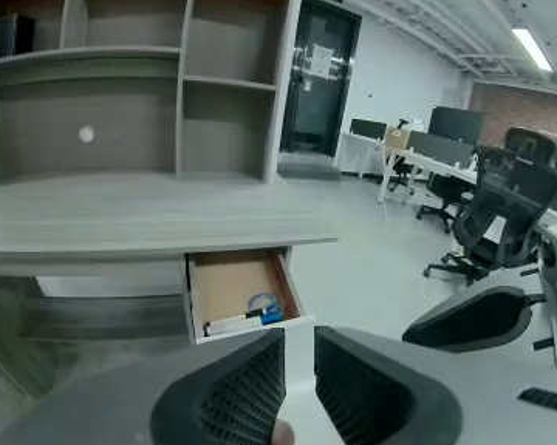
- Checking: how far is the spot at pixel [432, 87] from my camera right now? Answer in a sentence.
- In this image, the depth of the spot at pixel [432, 87] is roughly 3592 mm.
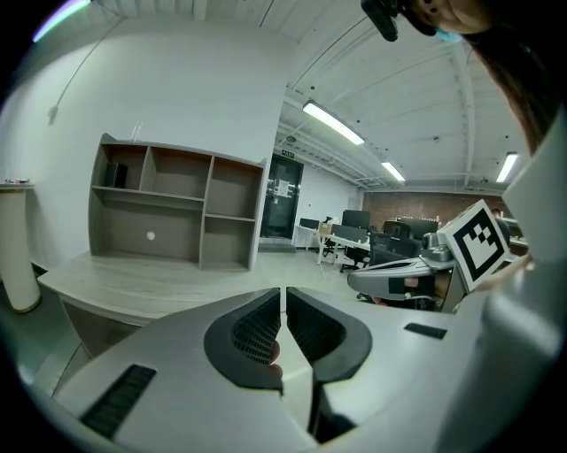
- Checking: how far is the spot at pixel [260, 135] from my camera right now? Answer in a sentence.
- In this image, the depth of the spot at pixel [260, 135] is roughly 730 mm.
